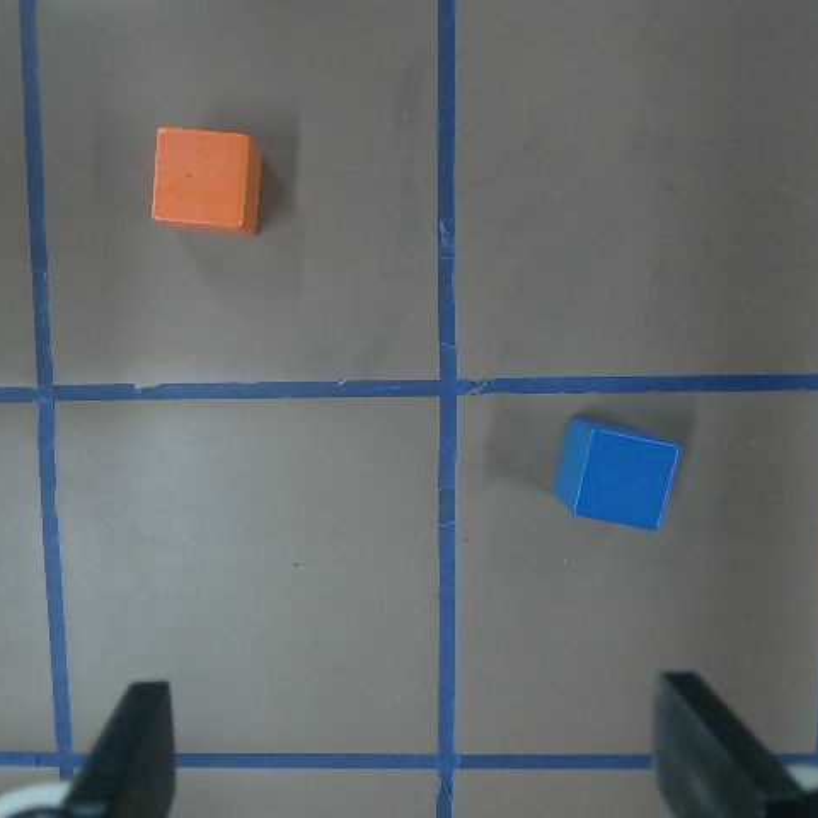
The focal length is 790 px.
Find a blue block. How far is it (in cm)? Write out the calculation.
Location: (616, 472)
Edge pixels: (561, 463), (670, 487)
Span in pixels = √((670 - 561)² + (487 - 463)²) = 112 px
Real span ≈ 6.2 cm
Depth = focal length × real span / span in pixels = 790 × 6.2 / 112 = 43.7 cm
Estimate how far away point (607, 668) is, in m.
0.493
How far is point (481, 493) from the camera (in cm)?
48.3
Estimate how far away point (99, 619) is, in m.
0.501
